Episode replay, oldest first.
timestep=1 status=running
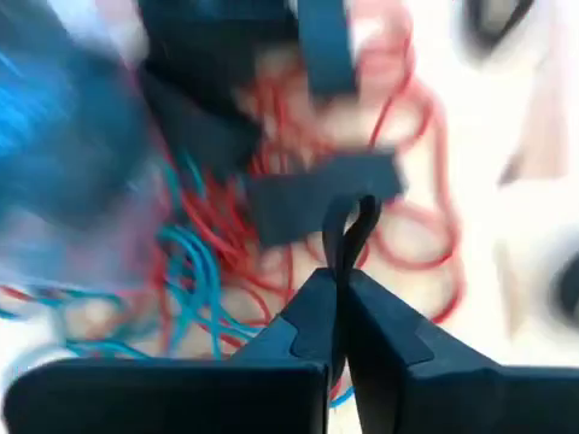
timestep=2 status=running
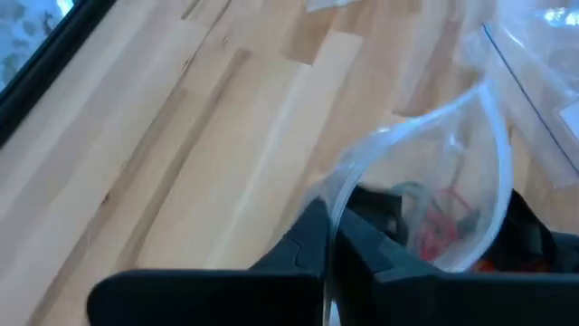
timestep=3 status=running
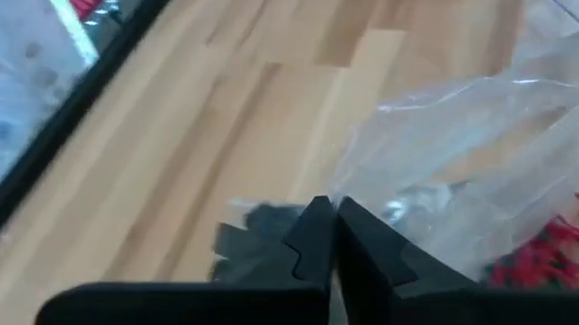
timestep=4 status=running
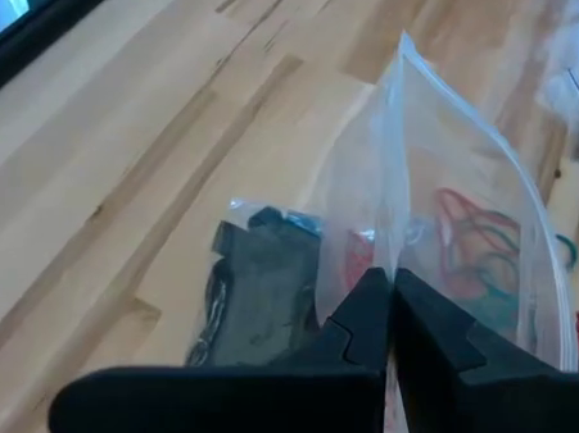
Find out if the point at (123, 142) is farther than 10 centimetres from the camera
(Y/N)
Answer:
Y
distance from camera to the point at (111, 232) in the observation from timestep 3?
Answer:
31.4 centimetres from the camera.
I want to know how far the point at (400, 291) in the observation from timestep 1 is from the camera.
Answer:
16.0 centimetres or so.
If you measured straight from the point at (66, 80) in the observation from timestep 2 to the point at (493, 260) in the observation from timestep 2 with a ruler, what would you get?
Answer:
Close to 45.7 centimetres.
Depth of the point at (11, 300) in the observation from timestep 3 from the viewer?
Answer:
Depth: 30.5 centimetres.
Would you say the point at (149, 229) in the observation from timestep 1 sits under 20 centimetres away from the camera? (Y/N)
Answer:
Y
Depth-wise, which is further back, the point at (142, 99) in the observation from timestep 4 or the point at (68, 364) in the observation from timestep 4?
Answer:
The point at (142, 99) in the observation from timestep 4.
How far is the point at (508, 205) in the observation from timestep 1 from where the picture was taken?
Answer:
It's 15.9 centimetres away.
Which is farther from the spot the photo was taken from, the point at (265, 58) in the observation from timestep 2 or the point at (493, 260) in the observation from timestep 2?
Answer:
the point at (265, 58) in the observation from timestep 2
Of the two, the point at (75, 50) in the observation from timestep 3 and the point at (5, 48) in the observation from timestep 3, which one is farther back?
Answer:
The point at (75, 50) in the observation from timestep 3 is the farther one.
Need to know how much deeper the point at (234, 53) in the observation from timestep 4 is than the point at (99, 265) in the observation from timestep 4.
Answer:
8.3 centimetres behind.
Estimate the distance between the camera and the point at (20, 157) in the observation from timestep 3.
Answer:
It's roughly 36.6 centimetres from the lens.
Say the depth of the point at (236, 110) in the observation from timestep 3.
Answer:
The point at (236, 110) in the observation from timestep 3 sits about 34.7 centimetres away.
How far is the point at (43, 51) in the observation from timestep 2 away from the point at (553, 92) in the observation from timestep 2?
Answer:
approx 53.1 centimetres
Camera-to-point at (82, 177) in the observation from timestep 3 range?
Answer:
The depth is 35.4 centimetres.
